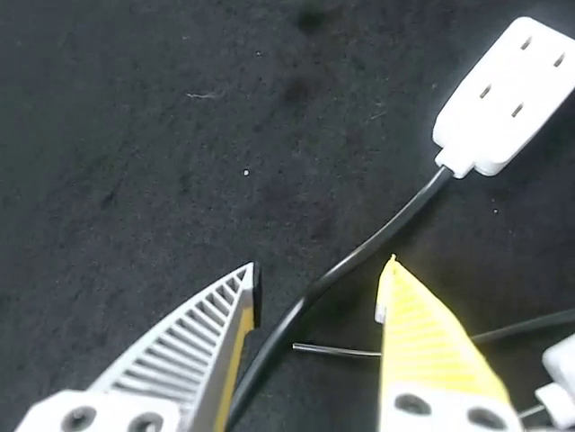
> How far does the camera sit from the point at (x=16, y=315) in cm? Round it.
18 centimeters.
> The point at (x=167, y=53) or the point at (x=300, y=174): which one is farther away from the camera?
The point at (x=167, y=53).
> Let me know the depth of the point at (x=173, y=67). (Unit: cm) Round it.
20 centimeters.
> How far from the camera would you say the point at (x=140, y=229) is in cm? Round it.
18 centimeters.
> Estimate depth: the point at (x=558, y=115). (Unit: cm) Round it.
15 centimeters.
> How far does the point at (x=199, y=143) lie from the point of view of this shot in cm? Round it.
19 centimeters.
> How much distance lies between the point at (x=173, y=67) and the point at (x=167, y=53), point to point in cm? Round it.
1 centimeter.
